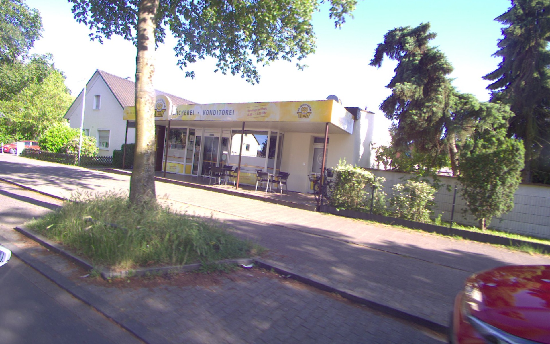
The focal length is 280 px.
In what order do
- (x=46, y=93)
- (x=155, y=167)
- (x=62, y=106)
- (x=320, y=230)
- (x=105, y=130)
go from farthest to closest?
(x=46, y=93) → (x=62, y=106) → (x=105, y=130) → (x=320, y=230) → (x=155, y=167)

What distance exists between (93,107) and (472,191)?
985 inches

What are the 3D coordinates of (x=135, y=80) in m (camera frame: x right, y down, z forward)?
(-2.44, -1.65, 4.89)

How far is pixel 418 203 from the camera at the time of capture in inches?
356

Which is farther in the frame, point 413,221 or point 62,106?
point 62,106

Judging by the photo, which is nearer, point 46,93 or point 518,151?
point 518,151

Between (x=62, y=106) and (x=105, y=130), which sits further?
(x=62, y=106)

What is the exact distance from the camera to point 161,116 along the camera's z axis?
13.7 metres

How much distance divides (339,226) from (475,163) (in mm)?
4315

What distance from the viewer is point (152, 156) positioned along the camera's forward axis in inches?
199

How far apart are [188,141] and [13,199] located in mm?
8807

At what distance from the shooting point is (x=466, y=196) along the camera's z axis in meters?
8.17

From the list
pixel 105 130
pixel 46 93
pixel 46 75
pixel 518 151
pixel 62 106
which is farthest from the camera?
pixel 46 93

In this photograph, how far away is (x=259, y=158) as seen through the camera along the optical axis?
42.3ft

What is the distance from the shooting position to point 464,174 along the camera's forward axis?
841 cm

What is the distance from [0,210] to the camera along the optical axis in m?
6.15

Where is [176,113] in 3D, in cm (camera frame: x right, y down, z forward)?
(-468, -297, 1328)

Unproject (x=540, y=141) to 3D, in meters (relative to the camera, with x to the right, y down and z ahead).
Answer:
(9.53, -1.31, 10.20)

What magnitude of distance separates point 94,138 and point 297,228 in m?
21.4

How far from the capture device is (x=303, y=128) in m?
11.1

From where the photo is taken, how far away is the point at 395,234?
6954 mm

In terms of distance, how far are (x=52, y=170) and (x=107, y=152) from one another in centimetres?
729

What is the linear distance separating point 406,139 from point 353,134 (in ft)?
7.56
